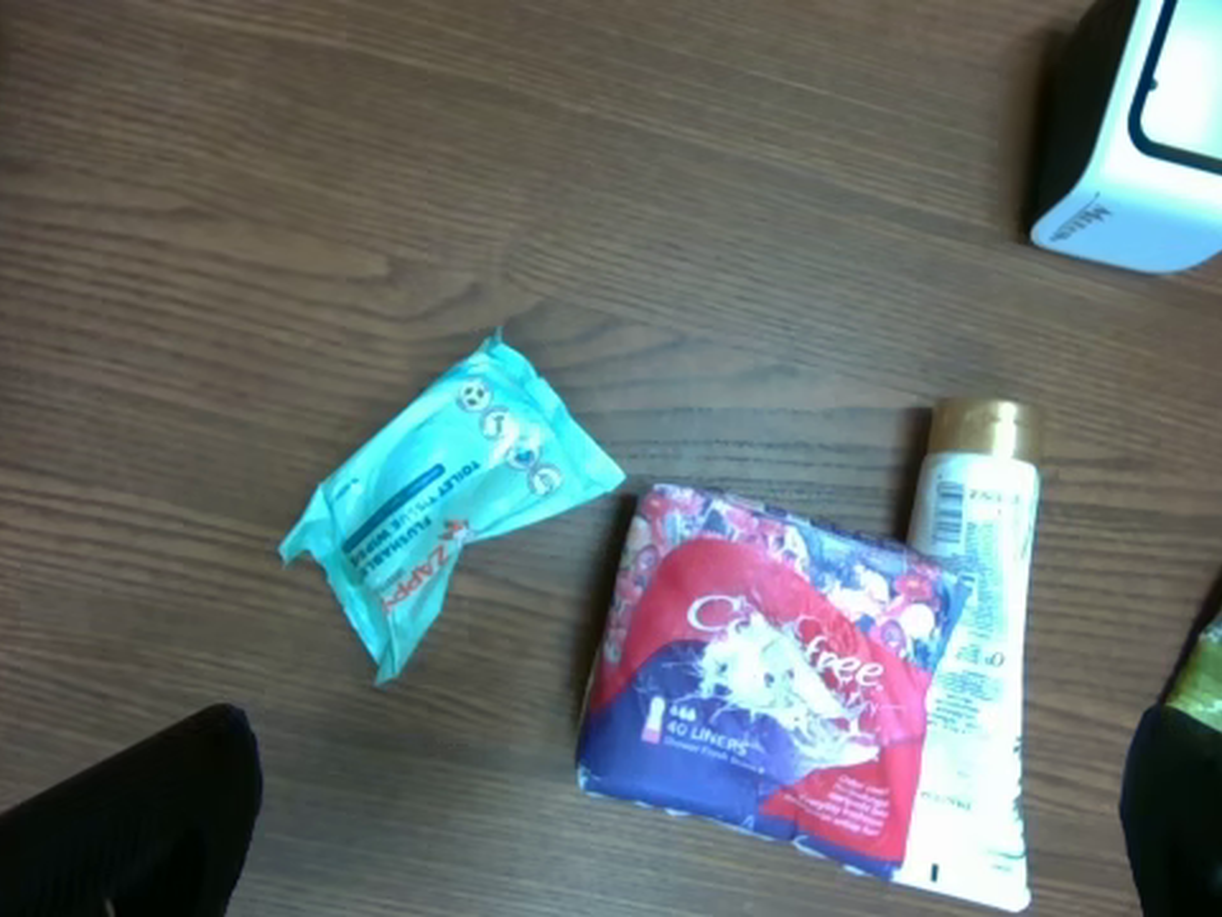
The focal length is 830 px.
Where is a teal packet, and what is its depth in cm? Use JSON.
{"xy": [482, 462], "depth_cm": 33.0}
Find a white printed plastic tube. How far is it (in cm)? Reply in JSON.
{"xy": [981, 475], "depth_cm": 34.0}
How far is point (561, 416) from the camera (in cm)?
33.9
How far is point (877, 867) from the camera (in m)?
0.31
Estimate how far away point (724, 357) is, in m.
0.38
